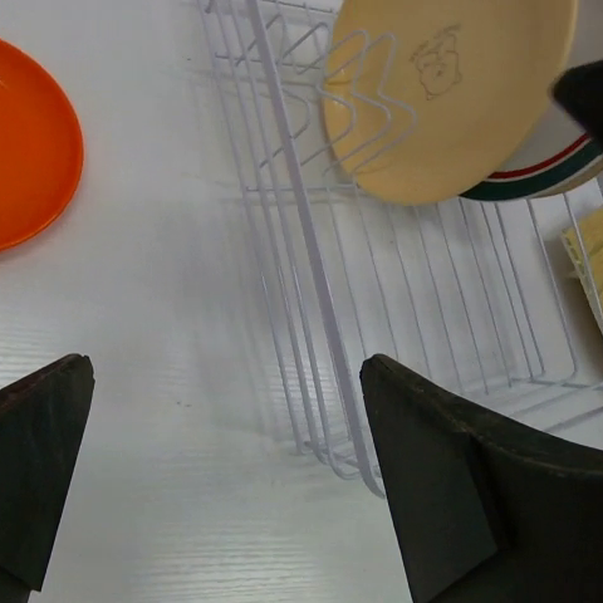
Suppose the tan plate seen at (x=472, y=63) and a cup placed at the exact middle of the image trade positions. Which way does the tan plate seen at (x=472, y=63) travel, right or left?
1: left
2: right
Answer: 1
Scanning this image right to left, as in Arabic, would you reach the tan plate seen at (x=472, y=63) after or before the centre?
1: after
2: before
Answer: 2
